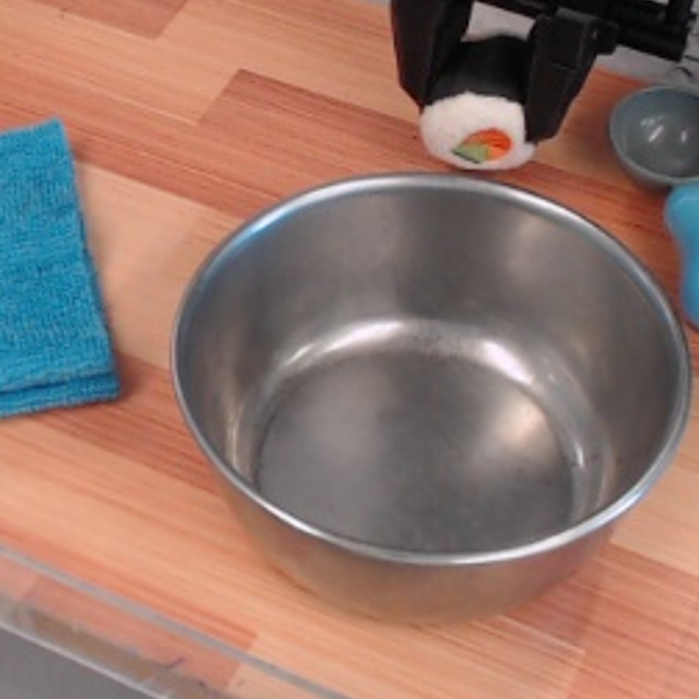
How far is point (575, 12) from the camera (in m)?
0.443
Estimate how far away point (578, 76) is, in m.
0.455
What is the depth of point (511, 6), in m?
0.461
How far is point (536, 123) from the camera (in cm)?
47.5
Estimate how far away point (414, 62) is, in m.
0.479
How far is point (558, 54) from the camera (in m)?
0.452
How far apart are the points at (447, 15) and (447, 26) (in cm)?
0.5
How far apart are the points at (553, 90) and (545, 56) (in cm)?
1.2
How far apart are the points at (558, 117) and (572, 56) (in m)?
0.024
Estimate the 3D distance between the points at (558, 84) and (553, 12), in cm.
2.2
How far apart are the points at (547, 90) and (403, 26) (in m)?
0.044
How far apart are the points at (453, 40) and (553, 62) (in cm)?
4.3
